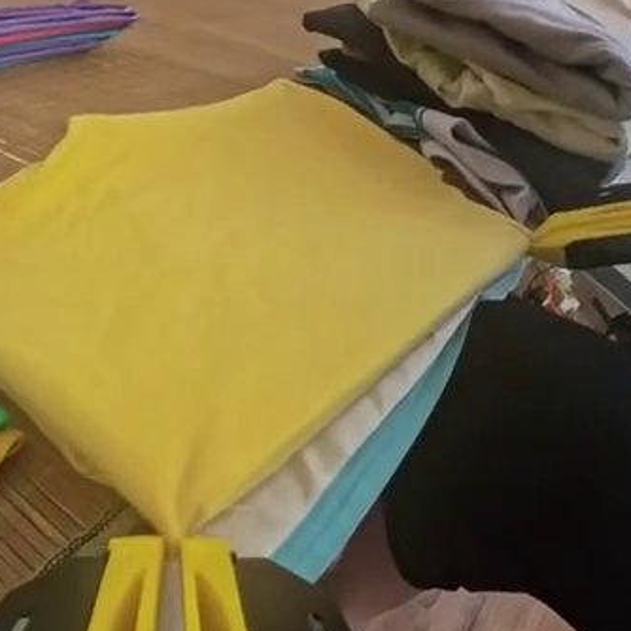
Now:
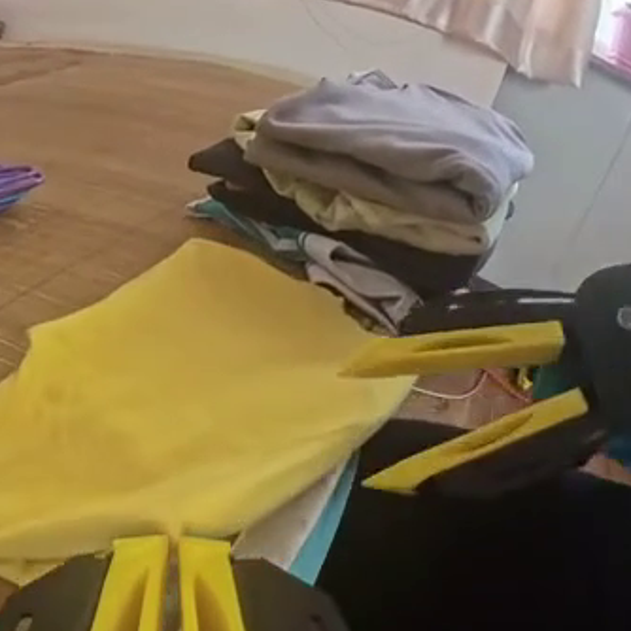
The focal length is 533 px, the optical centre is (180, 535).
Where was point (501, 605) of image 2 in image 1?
[606, 532]
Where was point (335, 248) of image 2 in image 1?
[456, 125]
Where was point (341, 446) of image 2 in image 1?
[455, 300]
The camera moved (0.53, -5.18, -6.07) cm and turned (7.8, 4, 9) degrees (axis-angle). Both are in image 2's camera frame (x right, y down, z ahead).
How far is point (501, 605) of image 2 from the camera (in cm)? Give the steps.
Same point in image 1: (606, 532)
Lens distortion: too large to triangulate
Estimated depth ≈ 32.7 cm
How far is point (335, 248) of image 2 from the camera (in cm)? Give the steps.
Same point in image 1: (456, 125)
Lens distortion: too large to triangulate
Estimated depth ≈ 44.9 cm
